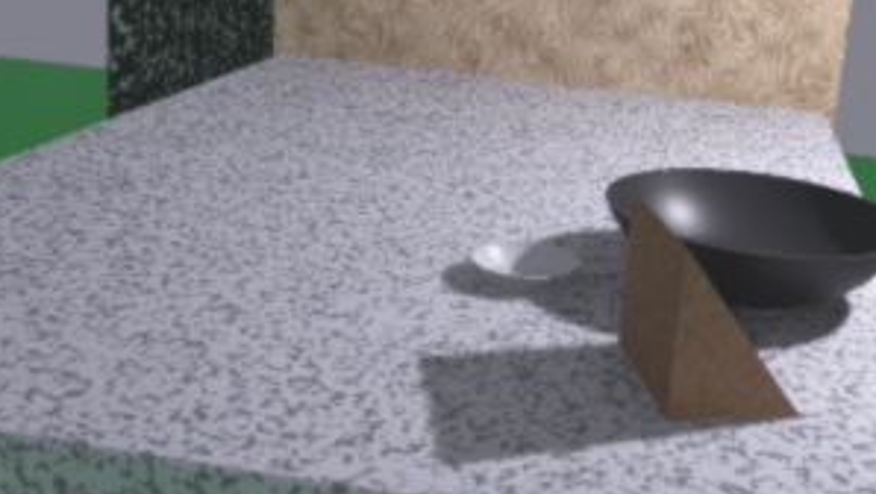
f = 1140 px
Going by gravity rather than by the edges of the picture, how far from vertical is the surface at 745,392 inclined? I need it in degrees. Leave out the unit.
0
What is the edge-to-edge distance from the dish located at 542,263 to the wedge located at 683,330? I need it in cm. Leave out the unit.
5.9
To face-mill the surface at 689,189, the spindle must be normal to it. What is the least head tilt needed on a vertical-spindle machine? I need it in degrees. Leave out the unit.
58
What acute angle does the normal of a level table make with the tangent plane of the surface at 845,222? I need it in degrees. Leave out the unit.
35
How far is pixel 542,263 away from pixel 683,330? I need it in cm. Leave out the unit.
18.6
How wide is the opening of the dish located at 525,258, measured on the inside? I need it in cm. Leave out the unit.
5.8
